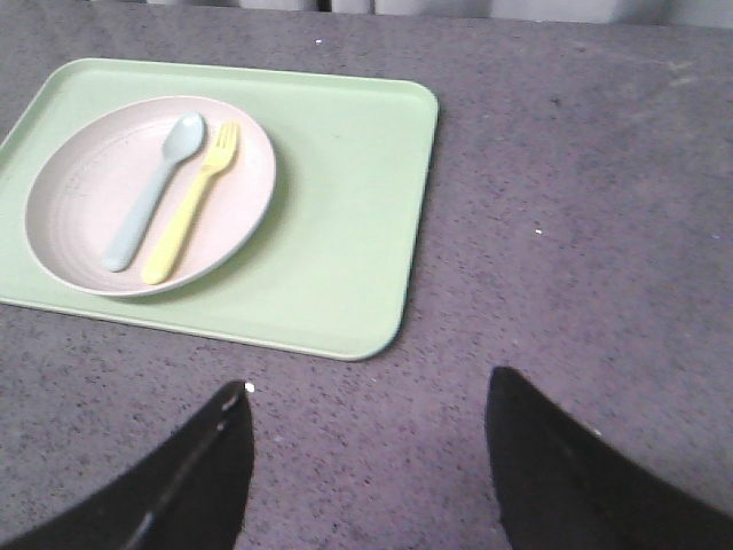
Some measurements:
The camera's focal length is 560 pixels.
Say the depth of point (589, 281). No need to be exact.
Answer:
396mm.
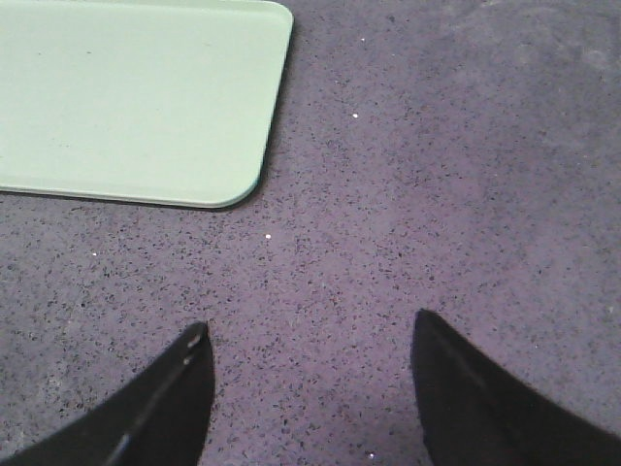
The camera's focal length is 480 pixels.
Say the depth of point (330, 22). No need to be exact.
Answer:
498mm.
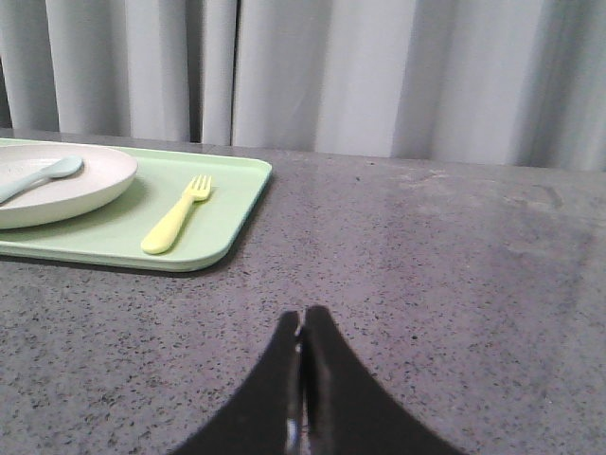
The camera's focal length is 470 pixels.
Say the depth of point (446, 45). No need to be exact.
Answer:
605mm.
